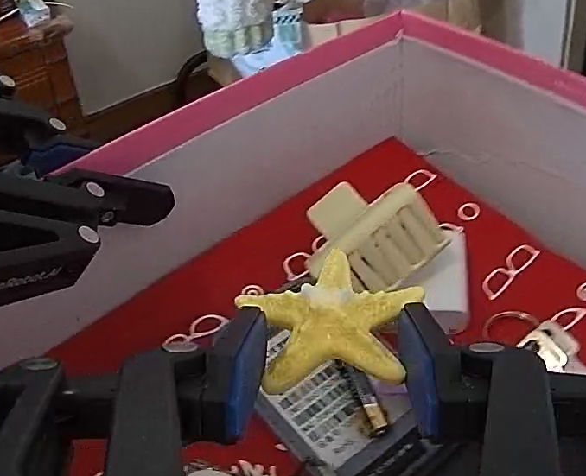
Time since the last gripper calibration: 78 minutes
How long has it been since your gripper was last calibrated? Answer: It has been 78 minutes since my gripper was last calibrated.
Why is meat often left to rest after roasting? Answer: So it keeps more of its juices
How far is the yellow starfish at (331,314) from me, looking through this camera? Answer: roughly 15.1 cm
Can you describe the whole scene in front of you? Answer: My gripper is holding a yellow starfish over an open box with pale walls, a pink rim and a red patterned bottom. Inside the box are several items, including a cream slotted object, a white object and a ring with something metallic attached. Part of a room with wooden furniture is visible behind the box.
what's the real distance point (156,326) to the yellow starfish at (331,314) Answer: roughly 15.2 cm
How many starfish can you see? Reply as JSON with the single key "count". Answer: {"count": 1}
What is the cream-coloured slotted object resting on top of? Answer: A white box-like object
